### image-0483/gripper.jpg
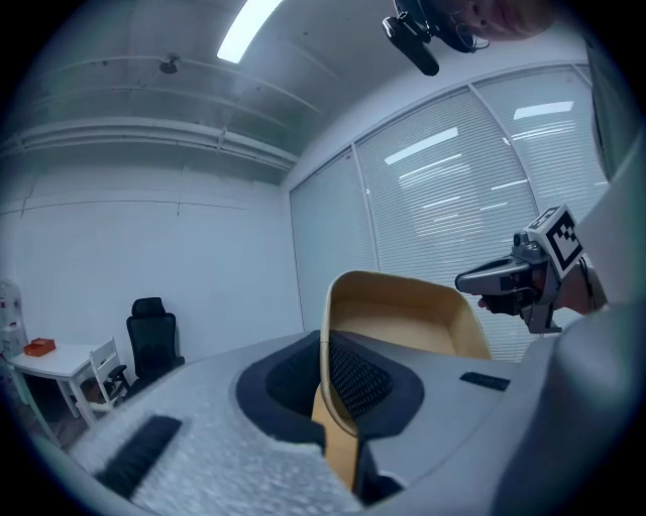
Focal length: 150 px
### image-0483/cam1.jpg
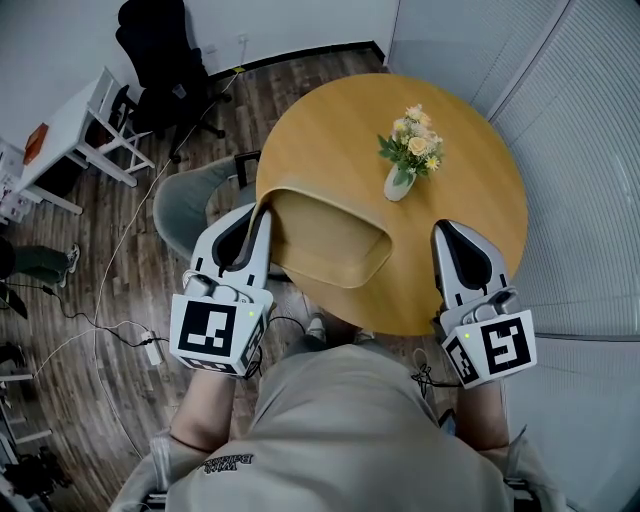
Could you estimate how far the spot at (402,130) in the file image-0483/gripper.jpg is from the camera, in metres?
0.92
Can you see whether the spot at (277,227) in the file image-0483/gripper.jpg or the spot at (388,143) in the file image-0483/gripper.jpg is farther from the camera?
spot at (277,227) in the file image-0483/gripper.jpg
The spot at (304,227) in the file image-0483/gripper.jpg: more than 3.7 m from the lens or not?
nope
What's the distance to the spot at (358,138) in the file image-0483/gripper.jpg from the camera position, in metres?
1.19
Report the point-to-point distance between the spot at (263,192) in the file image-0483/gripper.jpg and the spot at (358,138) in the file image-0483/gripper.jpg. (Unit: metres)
1.51
